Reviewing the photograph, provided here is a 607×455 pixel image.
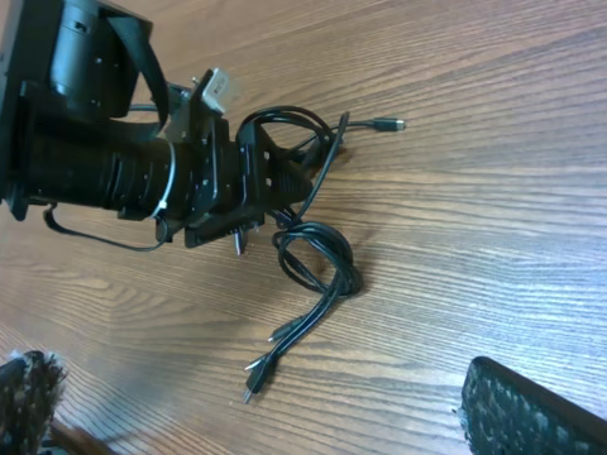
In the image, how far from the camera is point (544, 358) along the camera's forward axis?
285 mm

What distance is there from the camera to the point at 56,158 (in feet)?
0.72

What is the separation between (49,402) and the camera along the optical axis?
8.3cm

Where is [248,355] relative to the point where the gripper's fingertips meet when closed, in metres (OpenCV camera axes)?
(-0.046, 0.093, 0.310)

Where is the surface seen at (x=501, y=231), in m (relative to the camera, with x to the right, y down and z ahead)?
(0.149, 0.003, 0.325)

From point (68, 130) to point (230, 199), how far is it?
0.10 m

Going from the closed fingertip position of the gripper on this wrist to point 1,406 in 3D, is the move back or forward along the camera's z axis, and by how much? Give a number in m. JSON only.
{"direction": "back", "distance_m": 0.027}

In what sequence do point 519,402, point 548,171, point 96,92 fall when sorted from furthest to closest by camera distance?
point 548,171 → point 96,92 → point 519,402

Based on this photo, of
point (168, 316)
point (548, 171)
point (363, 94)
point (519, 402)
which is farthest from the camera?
point (168, 316)

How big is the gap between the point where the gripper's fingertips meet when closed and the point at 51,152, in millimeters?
196

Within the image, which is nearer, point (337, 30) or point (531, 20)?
point (531, 20)

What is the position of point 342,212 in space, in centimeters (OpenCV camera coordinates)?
(3.6, -1.4, 40.5)

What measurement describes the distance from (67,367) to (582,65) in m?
0.68

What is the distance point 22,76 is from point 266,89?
364 millimetres

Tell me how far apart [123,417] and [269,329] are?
0.746 ft

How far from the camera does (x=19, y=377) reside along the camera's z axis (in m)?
0.07

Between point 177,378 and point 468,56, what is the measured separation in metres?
0.44

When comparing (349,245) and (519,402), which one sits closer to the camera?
(519,402)

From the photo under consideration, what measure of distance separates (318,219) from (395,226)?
8.1 cm

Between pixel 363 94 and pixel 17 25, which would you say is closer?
pixel 17 25

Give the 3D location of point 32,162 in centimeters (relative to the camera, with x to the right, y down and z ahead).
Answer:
(-14.9, -3.6, 21.1)

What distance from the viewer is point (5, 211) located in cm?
84.1

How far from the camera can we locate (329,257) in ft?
1.15

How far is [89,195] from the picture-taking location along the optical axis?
0.784 feet

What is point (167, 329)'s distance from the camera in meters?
0.48

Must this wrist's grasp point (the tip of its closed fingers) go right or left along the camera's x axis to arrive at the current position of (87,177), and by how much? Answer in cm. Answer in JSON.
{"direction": "left", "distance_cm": 11.9}

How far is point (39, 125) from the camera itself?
0.21 meters
